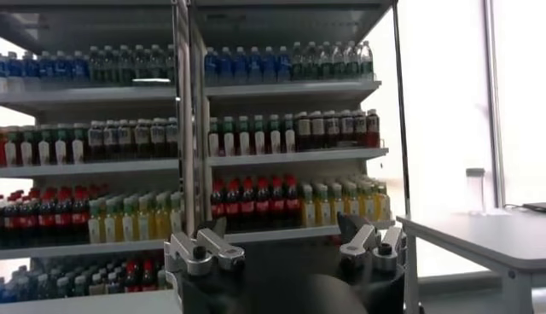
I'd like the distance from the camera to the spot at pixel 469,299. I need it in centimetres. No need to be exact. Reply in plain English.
Seen from the camera, the spot at pixel 469,299 lies at a depth of 193 cm.
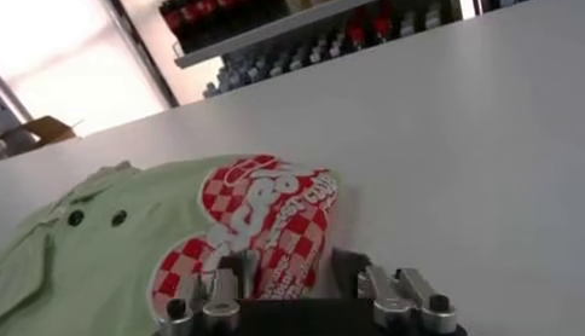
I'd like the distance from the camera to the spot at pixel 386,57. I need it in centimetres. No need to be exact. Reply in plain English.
Seen from the camera, the spot at pixel 386,57 lies at a depth of 44 cm.
